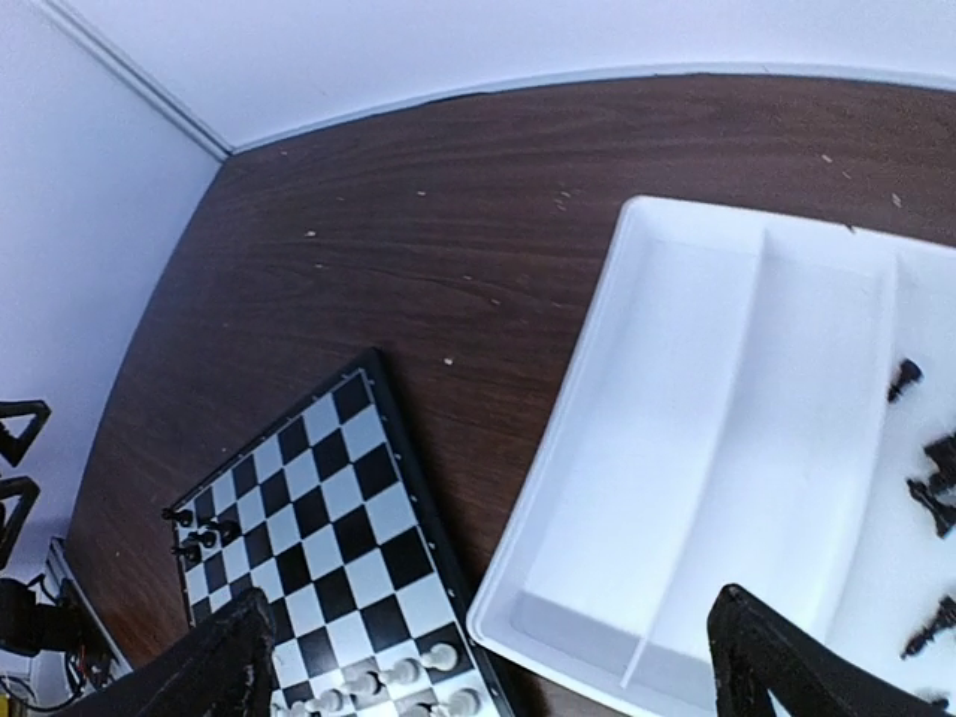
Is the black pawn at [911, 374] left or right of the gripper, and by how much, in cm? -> Close to 22.3 centimeters to the right.
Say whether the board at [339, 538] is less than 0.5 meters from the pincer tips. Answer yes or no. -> yes
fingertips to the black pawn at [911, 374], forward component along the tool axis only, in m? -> Something like 0.118 meters.
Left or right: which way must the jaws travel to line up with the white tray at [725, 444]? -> The white tray at [725, 444]? right.
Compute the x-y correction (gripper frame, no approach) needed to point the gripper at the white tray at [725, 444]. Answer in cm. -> You'd move 12.7 centimeters to the right and 5.7 centimeters down.
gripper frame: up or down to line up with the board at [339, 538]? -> For pointing at the board at [339, 538], the required vertical shift in the gripper's own frame is down.
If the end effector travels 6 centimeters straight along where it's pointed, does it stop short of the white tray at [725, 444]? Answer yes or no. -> yes
